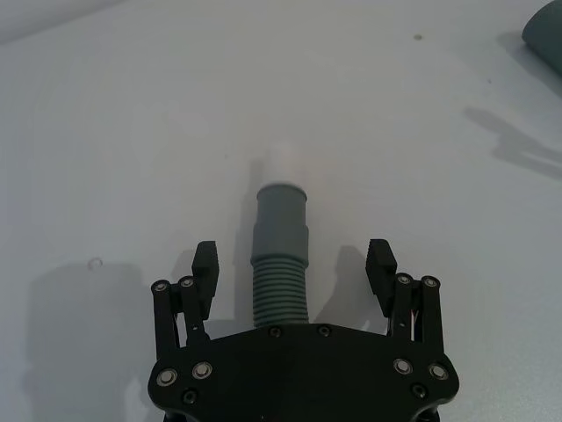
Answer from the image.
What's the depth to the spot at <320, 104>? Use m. About 0.204 meters
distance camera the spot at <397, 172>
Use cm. About 18.0 centimeters
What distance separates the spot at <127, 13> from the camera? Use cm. About 26.1 centimeters
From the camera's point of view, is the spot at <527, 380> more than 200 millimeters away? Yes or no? No
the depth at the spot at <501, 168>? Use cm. About 17.6 centimeters
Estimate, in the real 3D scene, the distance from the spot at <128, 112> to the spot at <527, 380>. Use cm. About 25.0 centimeters
